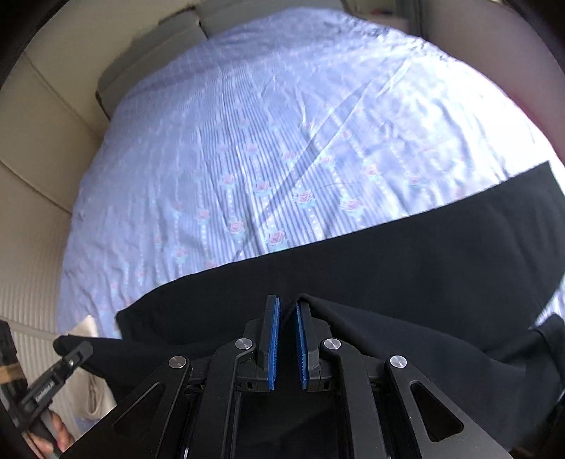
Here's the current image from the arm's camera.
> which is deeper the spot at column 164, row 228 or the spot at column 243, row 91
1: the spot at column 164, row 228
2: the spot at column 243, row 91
2
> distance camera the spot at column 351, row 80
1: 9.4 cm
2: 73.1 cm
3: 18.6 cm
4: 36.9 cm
4
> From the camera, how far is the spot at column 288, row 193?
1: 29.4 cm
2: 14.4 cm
1
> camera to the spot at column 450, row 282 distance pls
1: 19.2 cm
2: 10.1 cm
1
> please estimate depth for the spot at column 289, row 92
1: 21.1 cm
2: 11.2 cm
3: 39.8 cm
3
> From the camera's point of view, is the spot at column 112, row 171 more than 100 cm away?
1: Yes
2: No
2
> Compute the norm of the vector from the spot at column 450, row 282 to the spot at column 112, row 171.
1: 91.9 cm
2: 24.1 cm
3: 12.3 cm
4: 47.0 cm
1
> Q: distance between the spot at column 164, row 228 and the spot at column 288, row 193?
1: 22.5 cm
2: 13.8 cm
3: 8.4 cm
1
